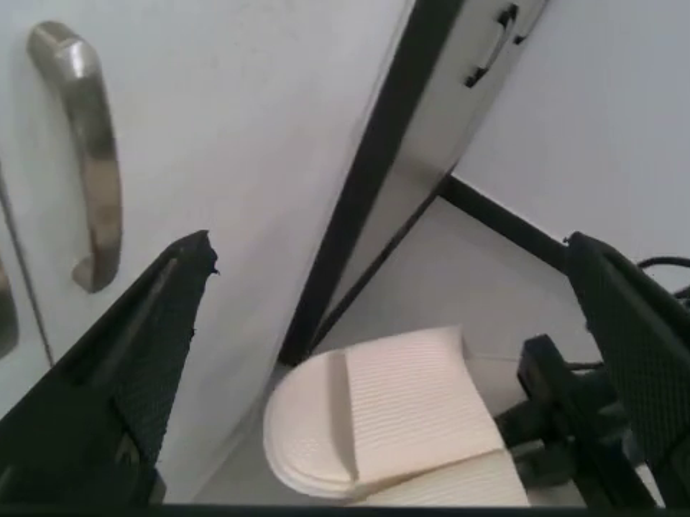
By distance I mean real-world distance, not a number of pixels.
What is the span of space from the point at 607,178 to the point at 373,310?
2.312ft

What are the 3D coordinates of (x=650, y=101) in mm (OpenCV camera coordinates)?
(701, -361, 1052)

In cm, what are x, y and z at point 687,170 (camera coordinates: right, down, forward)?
(81.6, -21.1, 108.8)

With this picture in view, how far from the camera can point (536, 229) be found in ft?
4.388

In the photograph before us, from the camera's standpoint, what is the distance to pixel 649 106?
1.060 m

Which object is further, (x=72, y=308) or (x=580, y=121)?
(x=580, y=121)

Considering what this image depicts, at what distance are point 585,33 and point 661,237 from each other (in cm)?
55.5

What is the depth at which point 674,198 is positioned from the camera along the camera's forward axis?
1133mm

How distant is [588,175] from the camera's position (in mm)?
1201

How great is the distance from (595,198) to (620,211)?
0.230ft

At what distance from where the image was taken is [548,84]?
3.716ft

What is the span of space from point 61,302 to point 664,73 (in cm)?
123.0

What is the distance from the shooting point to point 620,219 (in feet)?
4.002

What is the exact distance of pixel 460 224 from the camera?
1370 millimetres

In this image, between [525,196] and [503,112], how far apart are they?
257mm

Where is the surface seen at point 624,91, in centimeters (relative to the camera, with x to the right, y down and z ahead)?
(64.8, -38.8, 106.6)

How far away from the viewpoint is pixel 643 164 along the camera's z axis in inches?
44.40

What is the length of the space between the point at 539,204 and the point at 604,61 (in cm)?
39.2

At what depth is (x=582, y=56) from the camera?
1.068m

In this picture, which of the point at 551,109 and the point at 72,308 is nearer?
the point at 72,308
